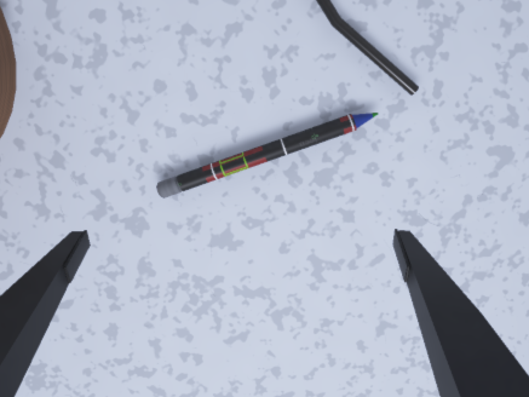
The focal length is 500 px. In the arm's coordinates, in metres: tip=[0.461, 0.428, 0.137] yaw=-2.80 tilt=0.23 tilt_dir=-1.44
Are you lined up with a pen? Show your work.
Pen: at (263, 154)
Going straight down, the gripper lands at: (245, 156)
Gap right in the image ≈ 0.007 m
Gap up in the image ≈ 0.001 m
Image right, in the arm's axes = (cos(yaw), sin(yaw)) = (cos(-2.80), sin(-2.80)) = (-0.942, -0.335)
Image up, in the arm's axes = (-sin(yaw), cos(yaw)) = (0.335, -0.942)
Move = gap right · image right + gap up · image up = 0.007 · (-0.942, -0.335) + 0.001 · (0.335, -0.942) = (-0.006, -0.003) m
New position = tip + move = (0.461, 0.428) + (-0.006, -0.003) = (0.455, 0.425) m
Length of the move = √((-0.006)² + (-0.003)²) = 0.007 m
Lined up (within 0.02 m)? 0.007 < 0.02, so yes
